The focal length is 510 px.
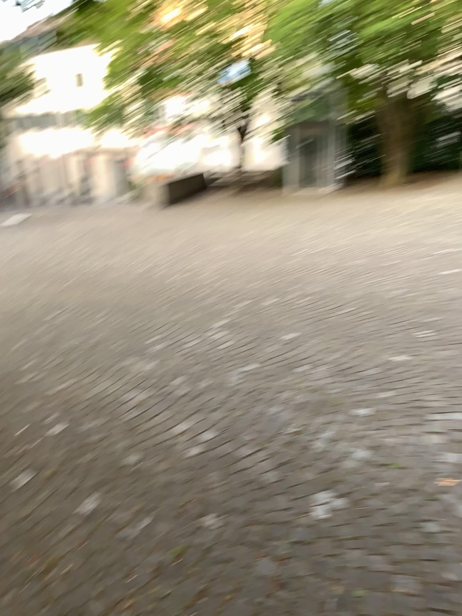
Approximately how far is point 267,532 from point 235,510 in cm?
21

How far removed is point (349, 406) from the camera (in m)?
3.24

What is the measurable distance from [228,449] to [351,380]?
1137 millimetres

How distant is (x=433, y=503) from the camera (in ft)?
7.65

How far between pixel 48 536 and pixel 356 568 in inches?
55.9

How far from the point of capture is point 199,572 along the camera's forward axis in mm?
2105

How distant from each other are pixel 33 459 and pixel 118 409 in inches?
26.0

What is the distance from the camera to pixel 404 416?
120 inches

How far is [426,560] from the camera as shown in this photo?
6.72 feet

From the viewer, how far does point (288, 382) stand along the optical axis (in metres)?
3.69

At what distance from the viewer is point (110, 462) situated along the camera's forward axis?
294 cm

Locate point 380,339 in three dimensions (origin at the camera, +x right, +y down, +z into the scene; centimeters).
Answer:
(124, 28, 430)

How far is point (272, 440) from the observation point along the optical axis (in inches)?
117

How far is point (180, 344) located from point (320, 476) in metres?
2.35

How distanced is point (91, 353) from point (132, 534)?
249 cm

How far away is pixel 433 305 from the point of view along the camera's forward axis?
495 centimetres

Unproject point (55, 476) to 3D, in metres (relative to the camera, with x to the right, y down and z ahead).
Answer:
(-0.99, 0.95, 2.87)

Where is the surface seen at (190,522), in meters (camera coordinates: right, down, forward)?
(-0.20, 1.01, 2.39)
